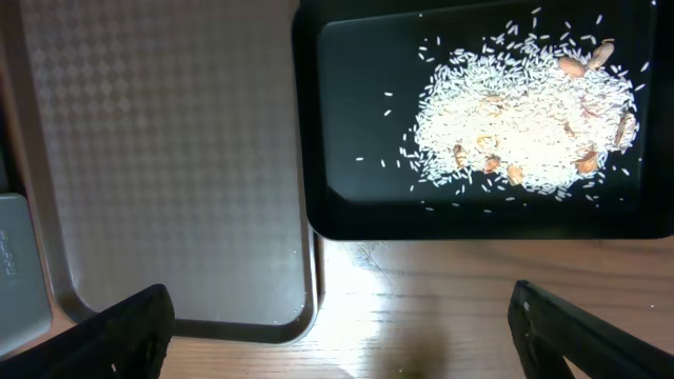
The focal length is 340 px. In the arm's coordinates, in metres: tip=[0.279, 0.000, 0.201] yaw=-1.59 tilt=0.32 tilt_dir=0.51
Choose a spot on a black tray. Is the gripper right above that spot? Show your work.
Black tray: pixel (356, 37)
Spot straight below the gripper: (375, 192)
Gap right in the image ≈ -0.018 m
Gap up in the image ≈ 0.130 m
Image right, in the arm's axes = (cos(yaw), sin(yaw)) = (cos(-1.59), sin(-1.59)) = (-0.019, -1.000)
Image up, in the arm's axes = (-sin(yaw), cos(yaw)) = (1.000, -0.019)
Move = gap right × image right + gap up × image up = -0.018 × (-0.019, -1.000) + 0.130 × (1.000, -0.019) = (0.130, 0.016) m
New position = tip + move = (0.279, 0.000) + (0.130, 0.016) = (0.409, 0.016) m
Distance to move = √(0.130² + 0.016²) = 0.131 m
Lined up (within 0.02 m)? 0.131 ≥ 0.02, so no
